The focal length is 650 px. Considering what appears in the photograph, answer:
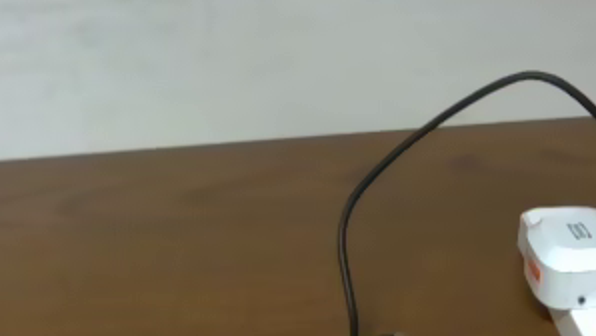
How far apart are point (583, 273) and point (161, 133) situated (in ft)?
1.387

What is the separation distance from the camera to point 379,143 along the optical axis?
0.588 m

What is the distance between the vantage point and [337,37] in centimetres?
58.2

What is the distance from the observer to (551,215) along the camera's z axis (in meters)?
0.347

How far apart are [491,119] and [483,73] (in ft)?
0.151

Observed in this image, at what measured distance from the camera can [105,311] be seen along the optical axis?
0.409 m

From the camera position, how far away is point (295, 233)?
0.467 metres

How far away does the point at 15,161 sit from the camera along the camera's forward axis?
2.114 ft

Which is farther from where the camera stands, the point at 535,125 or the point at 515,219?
the point at 535,125

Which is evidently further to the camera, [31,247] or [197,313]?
[31,247]

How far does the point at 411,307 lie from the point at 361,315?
30 mm

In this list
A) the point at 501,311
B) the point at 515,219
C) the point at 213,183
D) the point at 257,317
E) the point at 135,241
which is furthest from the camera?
the point at 213,183

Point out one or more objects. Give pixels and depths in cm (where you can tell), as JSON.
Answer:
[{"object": "white adapter", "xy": [587, 253], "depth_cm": 31.4}, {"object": "black charger cable", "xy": [345, 255]}]

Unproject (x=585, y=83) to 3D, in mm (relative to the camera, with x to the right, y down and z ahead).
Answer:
(260, -77, 581)

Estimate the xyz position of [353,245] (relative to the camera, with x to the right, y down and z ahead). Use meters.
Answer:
(0.038, 0.054, 0.445)

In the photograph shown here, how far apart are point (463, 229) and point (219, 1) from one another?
0.946 feet

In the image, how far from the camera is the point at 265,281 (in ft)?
1.367

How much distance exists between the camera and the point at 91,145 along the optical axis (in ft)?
2.083
